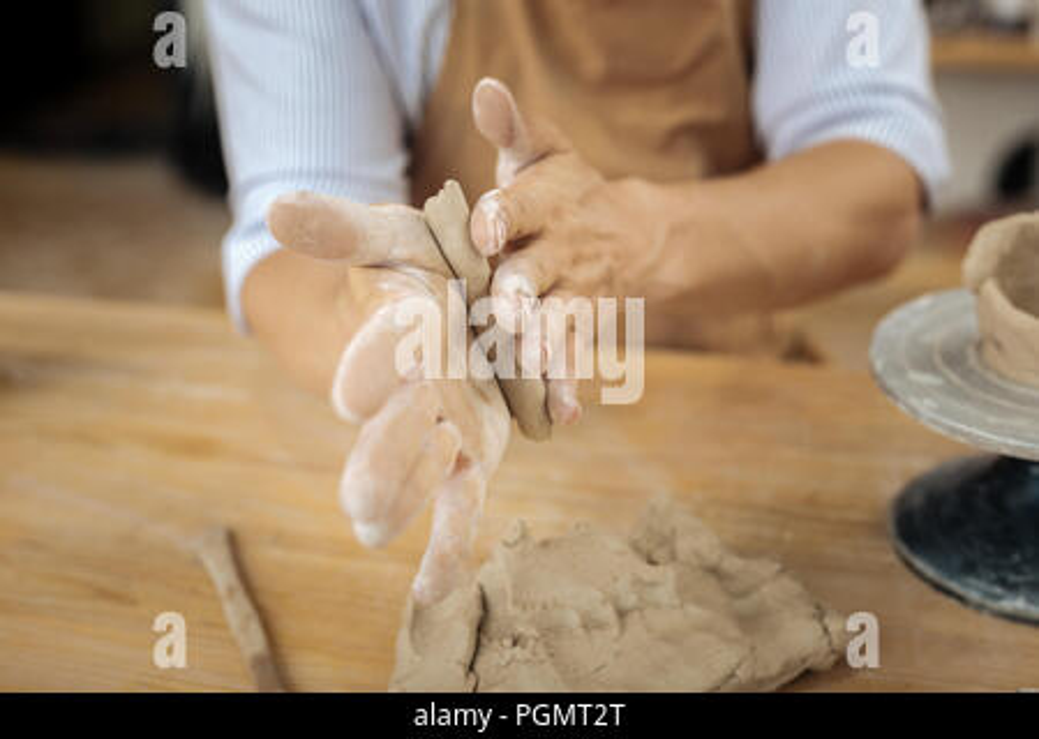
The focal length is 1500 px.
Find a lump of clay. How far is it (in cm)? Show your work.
Location: (617, 617)
Endpoints: (400, 631), (834, 613)
Size in pixels = sqrt((834 - 400)^2 + (631 - 613)^2) = 434 px
Real size: about 23.6 cm
Distance from the camera = focal length * real size / size in pixels = 1500 * 23.6 / 434 = 81.6 cm
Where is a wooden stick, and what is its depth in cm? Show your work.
Location: (238, 608)
Endpoints: (206, 530), (273, 691)
Size in pixels = sqrt((273 - 206)^2 + (691 - 530)^2) = 174 px
Real size: about 10.1 cm
Distance from the camera = focal length * real size / size in pixels = 1500 * 10.1 / 174 = 87.1 cm
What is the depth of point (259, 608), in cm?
87.6
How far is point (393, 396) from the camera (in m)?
0.707
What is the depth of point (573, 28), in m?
1.128
